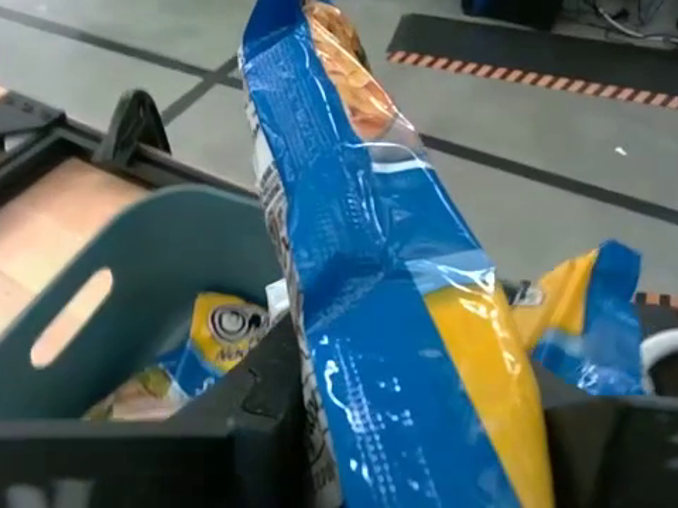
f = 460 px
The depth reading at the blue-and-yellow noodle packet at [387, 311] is 67 mm.
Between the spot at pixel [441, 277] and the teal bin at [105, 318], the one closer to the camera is the spot at pixel [441, 277].
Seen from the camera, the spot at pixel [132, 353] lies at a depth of 230 mm.
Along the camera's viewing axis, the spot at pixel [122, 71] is 1928 mm out.
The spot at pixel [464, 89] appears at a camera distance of 1882 mm.
